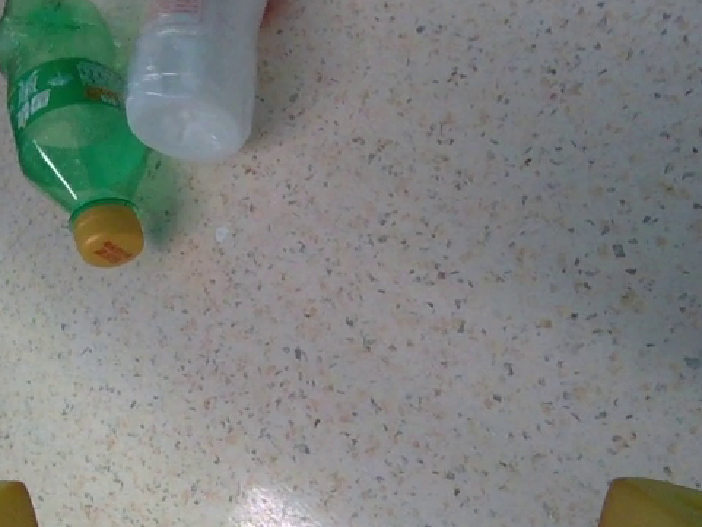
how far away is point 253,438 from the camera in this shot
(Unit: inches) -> 9.2 in
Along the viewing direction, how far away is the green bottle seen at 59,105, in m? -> 0.253 m
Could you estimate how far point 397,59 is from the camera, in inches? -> 9.7 in
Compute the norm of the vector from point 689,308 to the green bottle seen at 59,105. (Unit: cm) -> 26.0 cm
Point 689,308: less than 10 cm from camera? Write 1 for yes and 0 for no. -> 0
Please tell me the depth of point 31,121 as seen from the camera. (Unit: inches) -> 10.1 in
